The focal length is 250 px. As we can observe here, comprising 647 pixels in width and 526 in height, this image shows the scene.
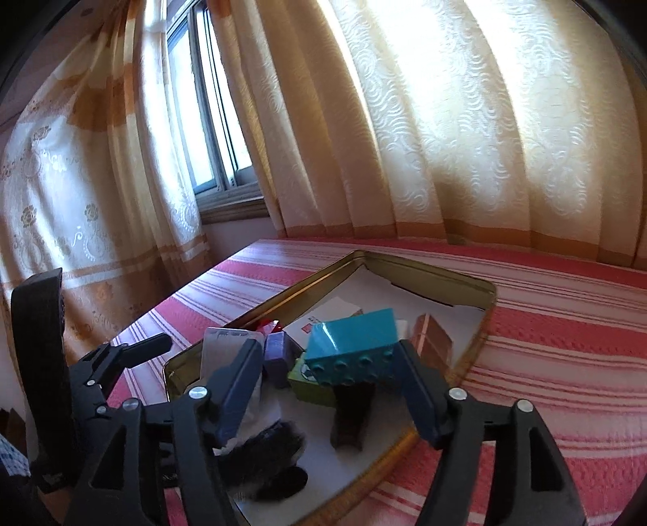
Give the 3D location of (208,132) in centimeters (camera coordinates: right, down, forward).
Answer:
(-44.5, -55.0, 74.0)

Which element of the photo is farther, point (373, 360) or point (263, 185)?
point (263, 185)

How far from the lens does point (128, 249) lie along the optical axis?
0.851m

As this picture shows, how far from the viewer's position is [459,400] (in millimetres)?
67

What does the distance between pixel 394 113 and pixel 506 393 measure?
39.1 centimetres

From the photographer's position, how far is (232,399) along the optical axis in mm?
75

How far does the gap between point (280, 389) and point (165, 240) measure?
93.0 centimetres

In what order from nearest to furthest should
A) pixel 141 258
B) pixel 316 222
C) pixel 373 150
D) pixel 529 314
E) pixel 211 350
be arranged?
pixel 211 350, pixel 529 314, pixel 373 150, pixel 316 222, pixel 141 258

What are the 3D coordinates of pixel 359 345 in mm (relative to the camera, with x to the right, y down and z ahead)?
(21, 42, 152)

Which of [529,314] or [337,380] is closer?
[337,380]

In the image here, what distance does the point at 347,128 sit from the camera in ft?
1.228

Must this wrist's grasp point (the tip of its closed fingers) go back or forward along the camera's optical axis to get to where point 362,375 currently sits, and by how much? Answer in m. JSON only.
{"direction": "forward", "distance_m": 0.024}

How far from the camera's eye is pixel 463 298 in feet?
0.771

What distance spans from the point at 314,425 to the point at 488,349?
6.90 inches

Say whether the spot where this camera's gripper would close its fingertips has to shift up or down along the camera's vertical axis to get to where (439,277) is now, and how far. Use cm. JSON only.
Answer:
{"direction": "up", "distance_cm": 3.7}

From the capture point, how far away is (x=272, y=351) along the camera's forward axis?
20.2 cm

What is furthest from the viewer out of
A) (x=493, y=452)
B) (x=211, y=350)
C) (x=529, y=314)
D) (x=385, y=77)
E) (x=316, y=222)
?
(x=316, y=222)

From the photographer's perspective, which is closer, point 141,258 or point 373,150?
point 373,150

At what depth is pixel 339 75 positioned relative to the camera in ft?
1.038

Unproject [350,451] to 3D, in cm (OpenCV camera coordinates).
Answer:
(1.7, 12.3, 14.5)

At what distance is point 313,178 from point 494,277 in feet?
1.237

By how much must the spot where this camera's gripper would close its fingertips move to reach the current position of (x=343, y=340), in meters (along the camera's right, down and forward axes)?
(0.011, 0.005, 0.031)

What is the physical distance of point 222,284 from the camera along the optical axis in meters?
0.458

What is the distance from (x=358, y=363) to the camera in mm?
149

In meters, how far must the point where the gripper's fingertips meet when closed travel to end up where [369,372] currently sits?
0.042

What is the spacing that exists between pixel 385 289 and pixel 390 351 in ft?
0.559

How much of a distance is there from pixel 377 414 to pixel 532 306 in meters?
0.227
